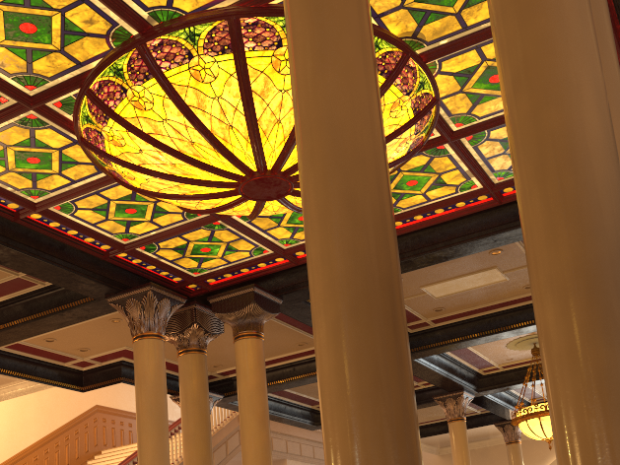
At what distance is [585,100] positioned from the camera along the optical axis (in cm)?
290

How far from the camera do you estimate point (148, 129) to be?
6789 millimetres

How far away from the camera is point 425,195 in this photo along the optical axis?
29.7 ft

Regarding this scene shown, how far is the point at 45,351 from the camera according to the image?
12.6 m

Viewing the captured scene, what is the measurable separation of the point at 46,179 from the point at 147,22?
239 centimetres

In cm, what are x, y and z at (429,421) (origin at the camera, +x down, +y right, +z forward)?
(456, 296, 2041)

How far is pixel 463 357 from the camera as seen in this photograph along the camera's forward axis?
15.2 metres

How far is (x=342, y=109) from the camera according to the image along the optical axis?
3.35 metres

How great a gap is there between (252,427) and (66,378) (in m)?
4.95

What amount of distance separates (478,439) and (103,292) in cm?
1715

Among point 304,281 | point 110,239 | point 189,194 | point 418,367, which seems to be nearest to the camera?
point 189,194

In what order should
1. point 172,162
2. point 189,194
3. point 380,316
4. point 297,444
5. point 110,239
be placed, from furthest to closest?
1. point 297,444
2. point 110,239
3. point 189,194
4. point 172,162
5. point 380,316

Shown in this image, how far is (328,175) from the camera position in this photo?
3259mm

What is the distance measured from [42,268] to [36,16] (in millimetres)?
3621

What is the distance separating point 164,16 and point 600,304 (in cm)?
440

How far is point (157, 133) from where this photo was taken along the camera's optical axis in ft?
22.3

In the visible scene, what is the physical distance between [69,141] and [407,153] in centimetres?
286

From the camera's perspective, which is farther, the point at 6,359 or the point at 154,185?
the point at 6,359

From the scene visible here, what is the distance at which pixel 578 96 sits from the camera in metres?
2.91

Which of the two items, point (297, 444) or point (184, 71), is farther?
point (297, 444)

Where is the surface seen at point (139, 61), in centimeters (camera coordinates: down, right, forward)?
(-116, -120, 639)

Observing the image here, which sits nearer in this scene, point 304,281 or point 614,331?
point 614,331

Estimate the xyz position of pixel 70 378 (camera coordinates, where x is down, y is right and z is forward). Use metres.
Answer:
(2.30, -3.75, 13.54)
